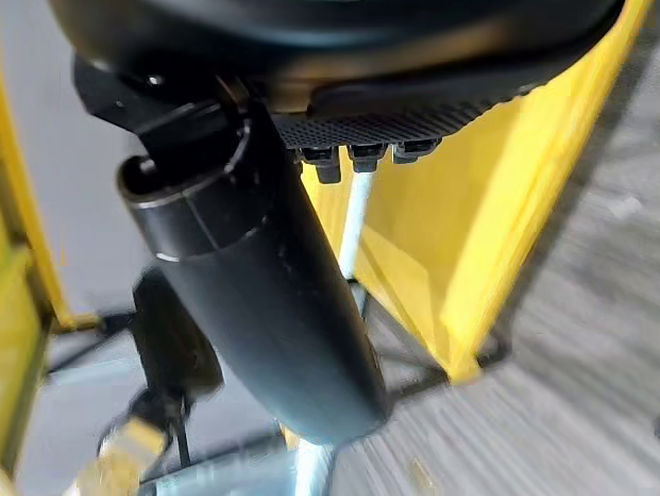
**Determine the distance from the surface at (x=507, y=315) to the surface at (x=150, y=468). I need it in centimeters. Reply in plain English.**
The distance separating the surface at (x=507, y=315) and the surface at (x=150, y=468) is roughly 73.8 centimeters.

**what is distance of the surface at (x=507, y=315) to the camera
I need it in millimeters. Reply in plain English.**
In this image, the depth of the surface at (x=507, y=315) is roughly 746 millimeters.

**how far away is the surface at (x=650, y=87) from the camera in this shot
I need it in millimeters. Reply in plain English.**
Measured from the camera, the surface at (x=650, y=87) is 490 millimeters away.

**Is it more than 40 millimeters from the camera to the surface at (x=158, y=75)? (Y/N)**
Y

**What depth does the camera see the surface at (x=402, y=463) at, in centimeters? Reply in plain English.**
Seen from the camera, the surface at (x=402, y=463) lies at a depth of 119.8 centimeters.

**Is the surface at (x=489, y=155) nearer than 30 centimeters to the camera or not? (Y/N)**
N

